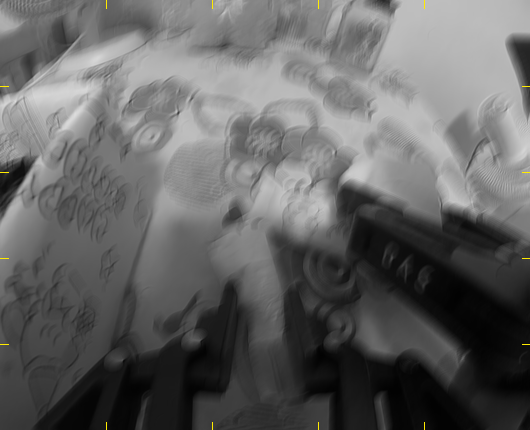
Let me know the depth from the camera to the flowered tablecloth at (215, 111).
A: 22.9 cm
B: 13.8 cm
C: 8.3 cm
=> A
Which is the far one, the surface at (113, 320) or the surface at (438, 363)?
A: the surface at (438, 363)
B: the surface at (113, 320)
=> A
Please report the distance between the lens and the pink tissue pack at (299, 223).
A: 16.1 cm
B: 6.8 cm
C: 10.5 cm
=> A
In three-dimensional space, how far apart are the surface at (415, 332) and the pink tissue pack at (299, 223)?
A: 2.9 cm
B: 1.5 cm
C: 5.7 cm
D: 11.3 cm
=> D
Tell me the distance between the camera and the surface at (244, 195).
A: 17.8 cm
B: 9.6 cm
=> A
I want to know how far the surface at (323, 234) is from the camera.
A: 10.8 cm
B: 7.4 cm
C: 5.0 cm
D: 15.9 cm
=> D
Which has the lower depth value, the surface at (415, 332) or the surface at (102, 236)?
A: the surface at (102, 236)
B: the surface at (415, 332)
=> A
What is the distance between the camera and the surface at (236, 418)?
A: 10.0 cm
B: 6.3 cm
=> A
